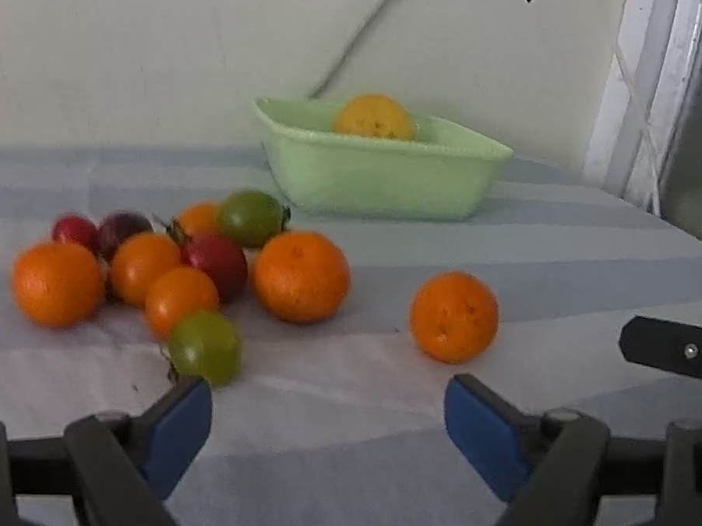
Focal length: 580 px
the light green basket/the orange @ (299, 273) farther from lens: light green basket
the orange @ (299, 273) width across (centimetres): 4.1
